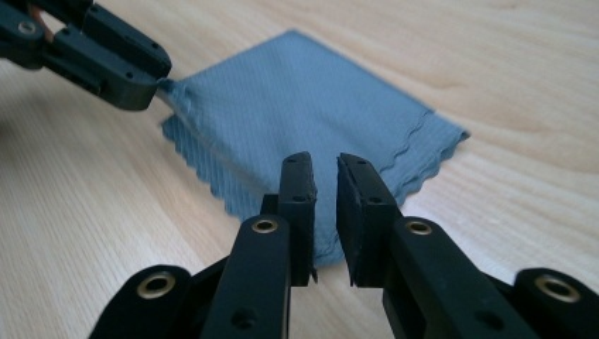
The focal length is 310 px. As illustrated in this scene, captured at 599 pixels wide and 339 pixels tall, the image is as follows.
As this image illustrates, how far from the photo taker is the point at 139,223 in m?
0.155

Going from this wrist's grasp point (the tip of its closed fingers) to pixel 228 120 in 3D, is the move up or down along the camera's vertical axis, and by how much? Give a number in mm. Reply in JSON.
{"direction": "up", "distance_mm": 35}

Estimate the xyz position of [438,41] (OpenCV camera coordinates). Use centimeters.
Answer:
(9.6, -8.7, 20.9)

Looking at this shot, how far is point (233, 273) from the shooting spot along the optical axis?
0.175 feet

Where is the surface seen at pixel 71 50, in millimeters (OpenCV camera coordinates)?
(-92, -48, 124)

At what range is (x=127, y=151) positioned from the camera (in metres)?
0.183

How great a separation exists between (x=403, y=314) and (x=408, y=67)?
0.172m

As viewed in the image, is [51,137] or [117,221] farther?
[51,137]

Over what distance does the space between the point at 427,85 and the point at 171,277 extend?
18.0cm

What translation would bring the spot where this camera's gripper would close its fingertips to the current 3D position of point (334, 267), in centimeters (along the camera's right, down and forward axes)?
(0.5, 3.3, 1.2)

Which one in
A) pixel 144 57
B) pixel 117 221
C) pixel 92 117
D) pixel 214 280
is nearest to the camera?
pixel 214 280

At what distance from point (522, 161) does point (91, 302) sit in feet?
0.702

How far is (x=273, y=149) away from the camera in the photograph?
0.167 meters

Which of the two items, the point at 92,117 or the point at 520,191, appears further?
the point at 92,117

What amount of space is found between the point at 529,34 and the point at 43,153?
12.77 inches

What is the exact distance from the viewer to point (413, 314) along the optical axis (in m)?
0.064

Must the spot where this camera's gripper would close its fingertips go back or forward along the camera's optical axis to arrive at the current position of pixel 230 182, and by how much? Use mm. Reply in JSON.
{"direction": "forward", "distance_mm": 51}

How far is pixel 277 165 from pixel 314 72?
7.4cm

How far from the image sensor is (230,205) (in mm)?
155

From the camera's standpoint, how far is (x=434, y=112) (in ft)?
0.566

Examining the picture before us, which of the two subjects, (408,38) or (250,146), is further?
(408,38)

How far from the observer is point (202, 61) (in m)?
0.225

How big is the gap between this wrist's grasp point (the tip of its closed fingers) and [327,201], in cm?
3.1

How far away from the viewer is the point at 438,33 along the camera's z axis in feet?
0.703

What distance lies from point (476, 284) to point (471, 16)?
0.235 m

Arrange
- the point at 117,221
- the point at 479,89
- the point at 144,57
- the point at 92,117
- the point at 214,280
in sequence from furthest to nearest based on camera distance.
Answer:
1. the point at 92,117
2. the point at 479,89
3. the point at 117,221
4. the point at 144,57
5. the point at 214,280

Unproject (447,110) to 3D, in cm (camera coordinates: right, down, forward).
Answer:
(8.4, -3.3, 17.4)
